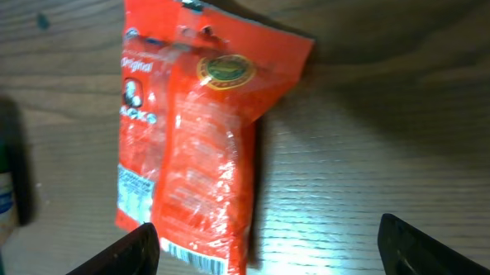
Q: Should the hand be moved left or right to match up with the red snack packet seen at [211, 66]?
A: left
Q: how much further forward from the fingertips to the red snack packet seen at [211, 66]
Give it in inches. Just the number.
A: 2.6
Q: How far vertically does the red snack packet seen at [211, 66] sit from the gripper's forward line, in the gripper's own frame (inches)? Just the number. Positive means down.
A: -2.0
